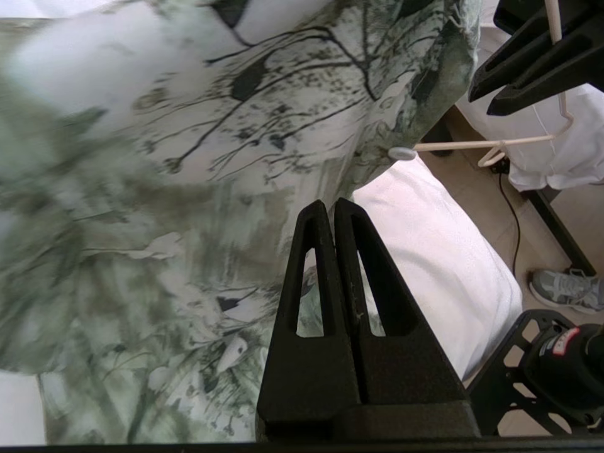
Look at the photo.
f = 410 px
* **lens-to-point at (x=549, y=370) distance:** 47.9cm
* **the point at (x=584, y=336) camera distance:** 45.0cm
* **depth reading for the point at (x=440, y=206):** 61.0cm
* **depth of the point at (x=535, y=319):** 56.3cm
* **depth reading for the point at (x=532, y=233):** 146.9cm
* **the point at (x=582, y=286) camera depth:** 133.7cm
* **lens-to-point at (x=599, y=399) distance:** 43.0cm
